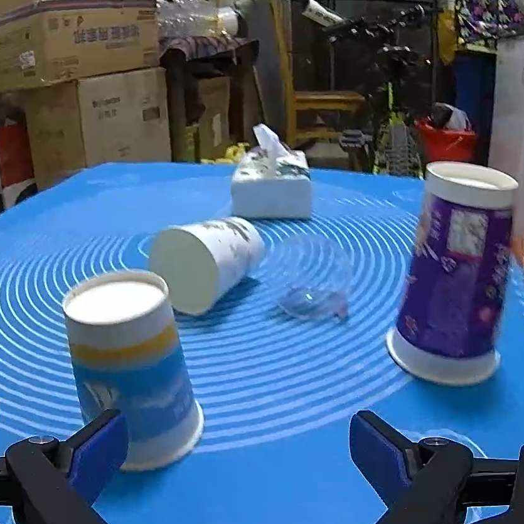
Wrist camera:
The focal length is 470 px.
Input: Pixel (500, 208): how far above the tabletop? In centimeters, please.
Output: 11.1
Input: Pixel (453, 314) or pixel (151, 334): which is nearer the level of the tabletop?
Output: pixel (453, 314)
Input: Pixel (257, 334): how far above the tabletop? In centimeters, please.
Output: 0.0
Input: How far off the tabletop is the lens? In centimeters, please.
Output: 18.4
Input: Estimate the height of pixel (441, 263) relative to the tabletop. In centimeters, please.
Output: 7.5
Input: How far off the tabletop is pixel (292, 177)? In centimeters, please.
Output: 5.0
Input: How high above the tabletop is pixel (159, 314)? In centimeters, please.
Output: 7.8
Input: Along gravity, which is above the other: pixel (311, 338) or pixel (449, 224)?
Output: pixel (449, 224)
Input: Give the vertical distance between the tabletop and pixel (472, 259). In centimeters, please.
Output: 8.1
